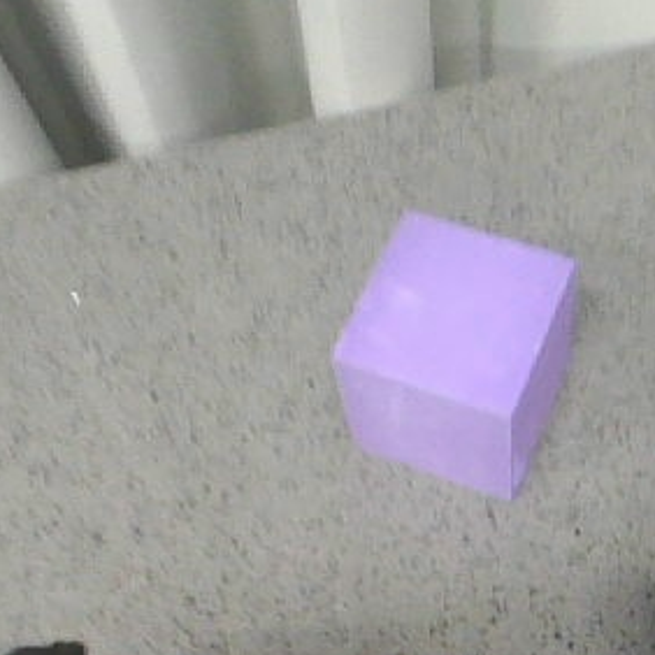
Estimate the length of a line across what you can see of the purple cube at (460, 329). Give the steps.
Real span ≈ 8.1 cm
Edges: (412, 466), (494, 236)
Span in the image = √((494 - 412)² + (466 - 236)²) = 244 px
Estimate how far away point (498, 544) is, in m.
0.377
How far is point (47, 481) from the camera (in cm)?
39.7
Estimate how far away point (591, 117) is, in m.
0.462
